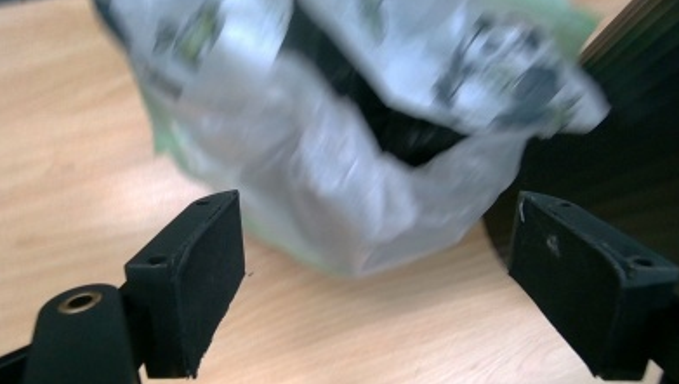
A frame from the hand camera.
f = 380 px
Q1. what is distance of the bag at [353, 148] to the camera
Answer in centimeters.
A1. 18.6

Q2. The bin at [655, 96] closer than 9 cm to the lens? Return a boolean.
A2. false

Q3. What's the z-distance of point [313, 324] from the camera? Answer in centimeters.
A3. 30.7

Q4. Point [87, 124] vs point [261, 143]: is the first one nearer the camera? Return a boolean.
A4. false

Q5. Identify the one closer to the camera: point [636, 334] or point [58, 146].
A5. point [636, 334]

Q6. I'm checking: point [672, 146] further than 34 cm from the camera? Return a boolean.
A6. false

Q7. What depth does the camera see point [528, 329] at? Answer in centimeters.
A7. 31.7

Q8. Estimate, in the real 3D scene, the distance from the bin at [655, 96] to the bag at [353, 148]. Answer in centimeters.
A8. 13.2

